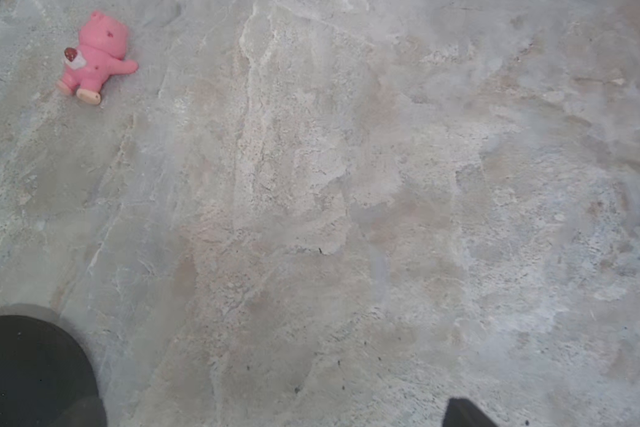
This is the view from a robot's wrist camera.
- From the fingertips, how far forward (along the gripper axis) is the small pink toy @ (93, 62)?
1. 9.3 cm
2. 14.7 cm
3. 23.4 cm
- 3
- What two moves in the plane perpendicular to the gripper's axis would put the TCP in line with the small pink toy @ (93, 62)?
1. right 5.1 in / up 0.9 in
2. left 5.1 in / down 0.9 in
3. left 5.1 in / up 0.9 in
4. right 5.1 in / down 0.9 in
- 3
